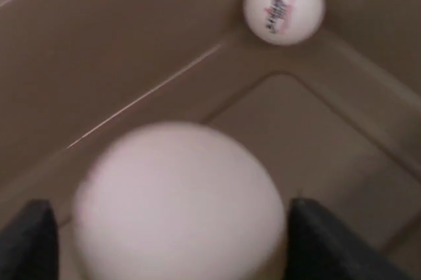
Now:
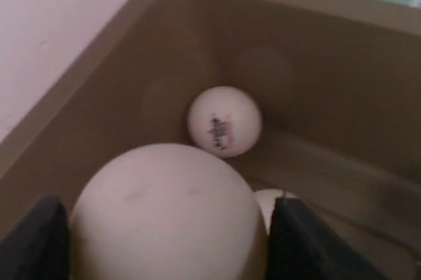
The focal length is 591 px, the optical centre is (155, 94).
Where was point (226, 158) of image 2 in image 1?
[273, 45]
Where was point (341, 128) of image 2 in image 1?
[401, 50]
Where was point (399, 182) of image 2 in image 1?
out of view
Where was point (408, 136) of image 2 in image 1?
out of view
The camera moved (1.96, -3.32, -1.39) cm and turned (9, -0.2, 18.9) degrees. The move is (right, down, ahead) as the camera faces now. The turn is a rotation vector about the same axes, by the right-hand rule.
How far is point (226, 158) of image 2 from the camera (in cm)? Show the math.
Match in image 1: (273, 45)
Lens distortion: small
With the camera's turn undone = (273, 45) rotated by (-9, 0.2, -18.9) degrees = (267, 101)
Disparity in y = 101 − 158 = -57 px
Pixels from centre = 101 − 94 = 7 px
Depth = (focal length × move down − pixels from centre × move ahead) ÷ disparity = (591 × (-3.32) − 7 × (-1.39)) ÷ (-57) = (-1962.12 − (-9.73)) ÷ (-57) = -1952.39 ÷ (-57) = 34.3 cm
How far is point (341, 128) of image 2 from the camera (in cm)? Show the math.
Match in image 1: (401, 50)
Lens distortion: small
With the camera's turn undone = (401, 50) rotated by (-9, 0.2, -18.9) degrees = (389, 64)
Disparity in y = 64 − 128 = -64 px
Pixels from centre = 64 − 94 = -30 px
Depth = (focal length × move down − pixels from centre × move ahead) ÷ disparity = (591 × (-3.32) − (-30) × (-1.39)) ÷ (-64) = (-1962.12 − 41.7) ÷ (-64) = -2003.82 ÷ (-64) = 31.3 cm
